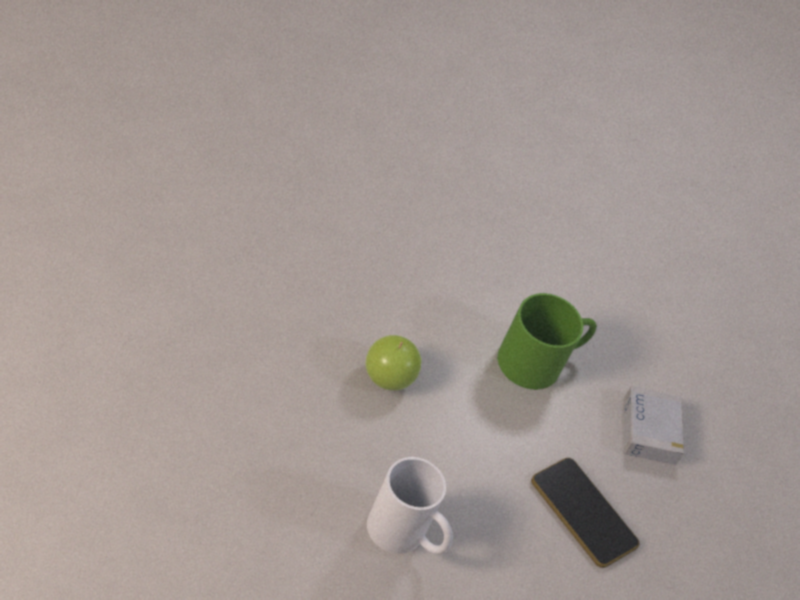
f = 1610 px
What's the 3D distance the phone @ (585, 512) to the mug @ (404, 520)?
0.27 metres
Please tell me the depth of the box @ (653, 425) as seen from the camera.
2.05 metres
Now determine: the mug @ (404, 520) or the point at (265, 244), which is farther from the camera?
The point at (265, 244)
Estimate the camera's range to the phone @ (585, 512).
1.96 metres
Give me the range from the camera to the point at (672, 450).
2.03 metres
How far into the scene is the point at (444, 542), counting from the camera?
1.82 metres
